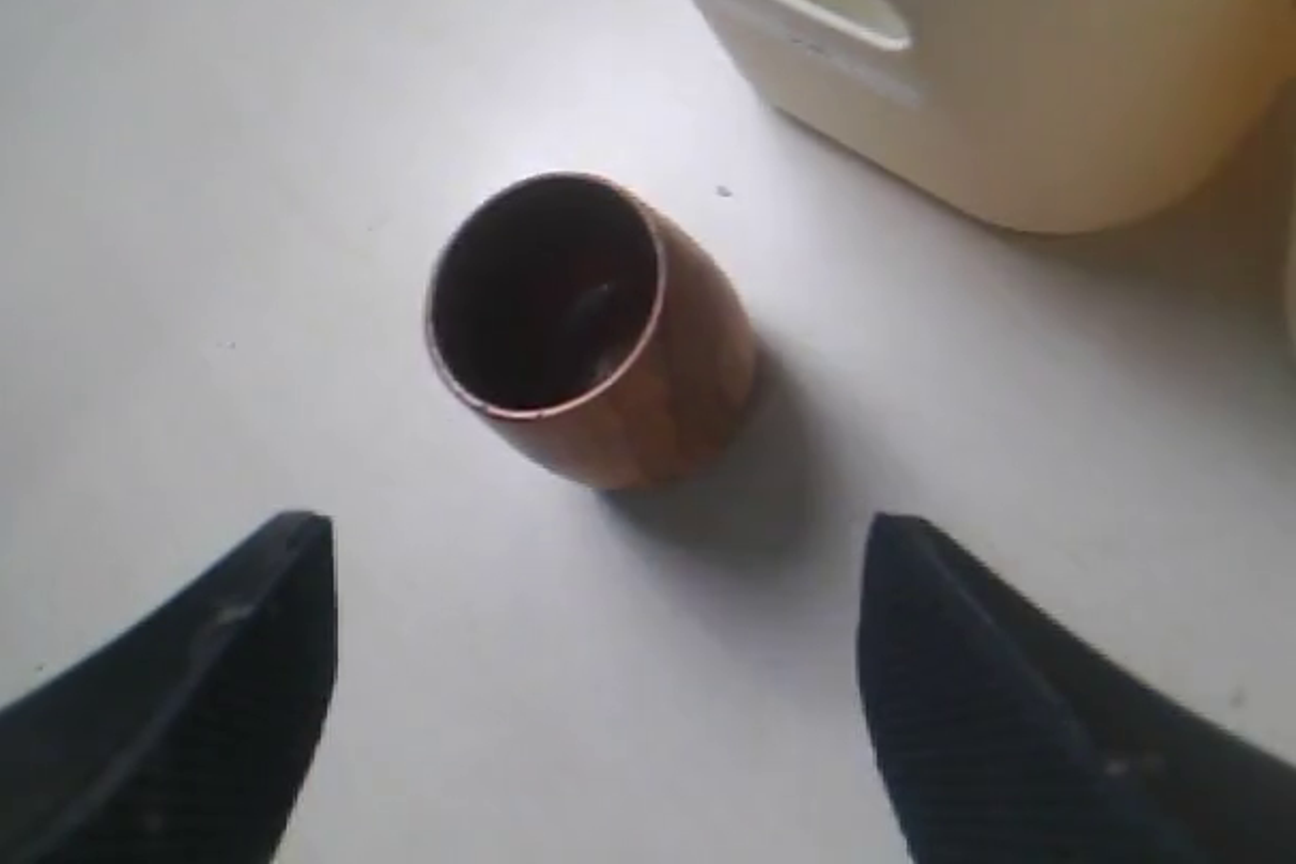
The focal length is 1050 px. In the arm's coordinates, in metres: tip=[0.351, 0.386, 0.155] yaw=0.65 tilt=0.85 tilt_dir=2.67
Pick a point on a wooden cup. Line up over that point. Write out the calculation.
Wooden cup: pixel (593, 334)
Spot straight below the gripper: (898, 671)
Gap right in the picture ≈ -0.080 m
Gap up in the picture ≈ 0.097 m
Picture right, in the arm's axes = (cos(yaw), sin(yaw)) = (cos(0.65), sin(0.65)) = (0.796, 0.605)
Picture up, in the arm's axes = (-sin(yaw), cos(yaw)) = (-0.605, 0.796)
Move = gap right × picture right + gap up × picture up = -0.080 × (0.796, 0.605) + 0.097 × (-0.605, 0.796) = (-0.122, 0.029) m
Goal = tip + move = (0.351, 0.386) + (-0.122, 0.029) = (0.229, 0.415) m
Distance to move = √((-0.122)² + 0.029²) = 0.125 m
Already lined up (within 0.02 m)? 0.125 ≥ 0.02, so no
